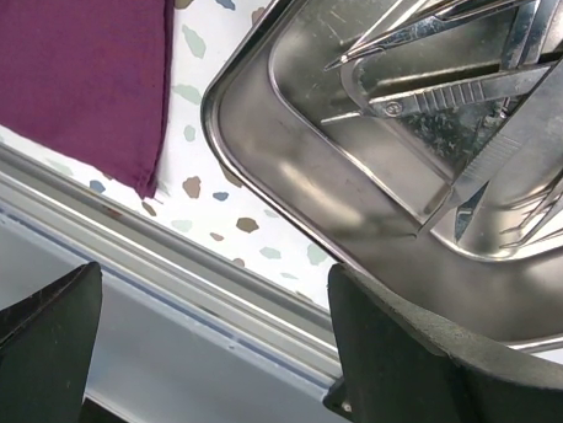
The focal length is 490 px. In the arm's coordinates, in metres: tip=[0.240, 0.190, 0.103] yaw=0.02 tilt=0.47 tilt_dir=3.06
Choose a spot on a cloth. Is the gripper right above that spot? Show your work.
Cloth: at (54, 48)
Where the gripper would land: (316, 107)
Offset right in the picture ≈ -0.142 m
Offset up in the picture ≈ -0.005 m (as if seen from straight overhead; perspective puts the point's pixel above the landing spot)
Picture right, in the arm's axes = (cos(yaw), sin(yaw)) = (cos(0.02), sin(0.02)) = (1.000, 0.020)
Picture up, in the arm's axes = (-sin(yaw), cos(yaw)) = (-0.020, 1.000)
Move = offset right × picture right + offset up × picture up = -0.142 × (1.000, 0.020) + (-0.005) × (-0.020, 1.000) = (-0.142, -0.008) m
Goal = tip + move = (0.240, 0.190) + (-0.142, -0.008) = (0.098, 0.182) m
Length of the move = √((-0.142)² + (-0.008)²) = 0.142 m
Lined up (within 0.02 m)? 0.142 ≥ 0.02, so no
